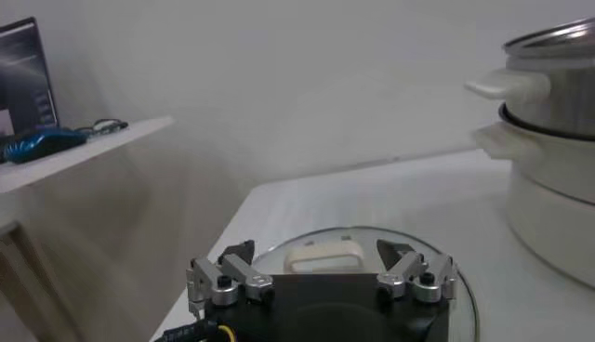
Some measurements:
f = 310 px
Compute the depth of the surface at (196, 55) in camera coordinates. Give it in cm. 65.3
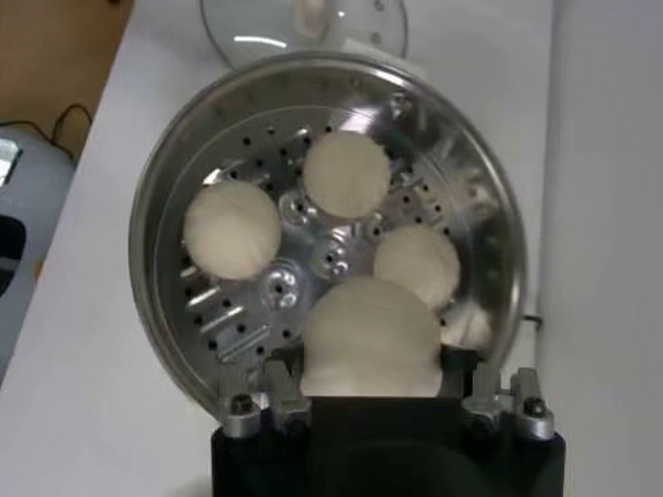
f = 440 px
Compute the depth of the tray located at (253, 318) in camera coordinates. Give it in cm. 35.7
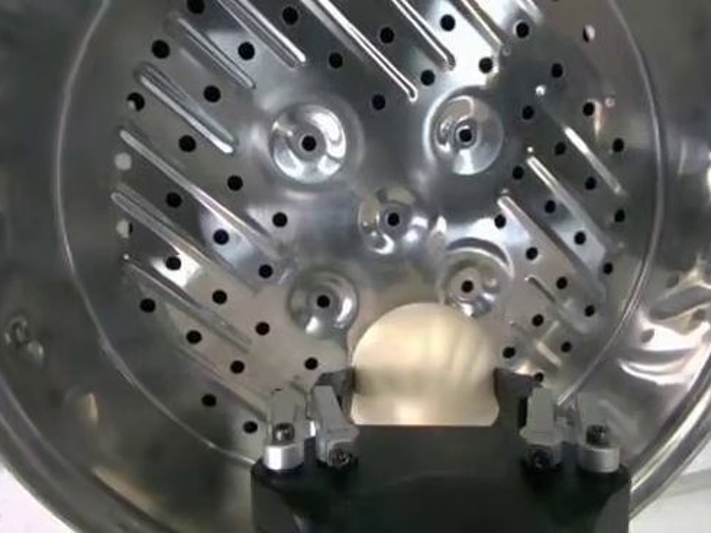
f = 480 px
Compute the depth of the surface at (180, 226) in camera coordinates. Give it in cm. 21.4
